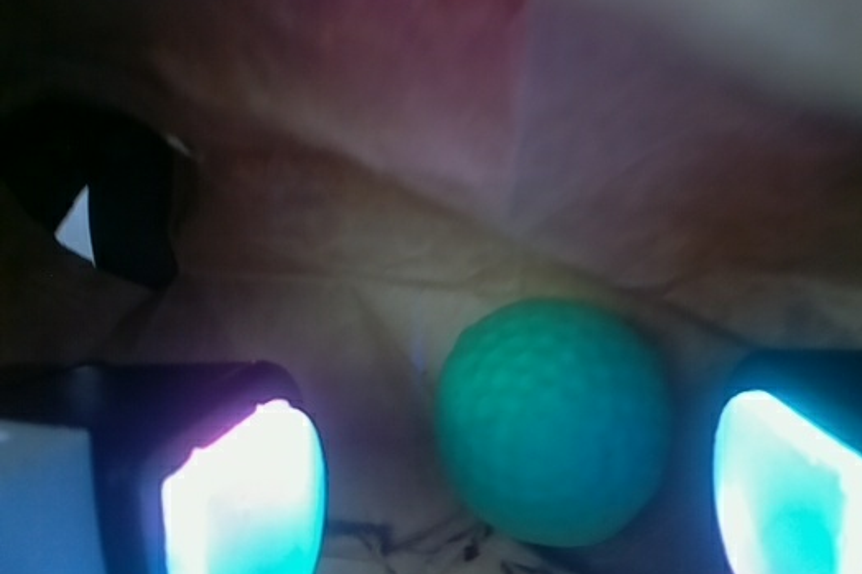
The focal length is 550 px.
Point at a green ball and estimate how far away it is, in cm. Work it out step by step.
Position in the image: (553, 415)
Endpoints: (554, 301), (554, 545)
Size in the image = 545 - 301 = 244 px
Real size: about 3.6 cm
Depth = focal length * real size / size in the image = 550 * 3.6 / 244 = 8.1 cm
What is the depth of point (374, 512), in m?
0.098
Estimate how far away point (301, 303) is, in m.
0.113
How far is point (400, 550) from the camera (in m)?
0.095
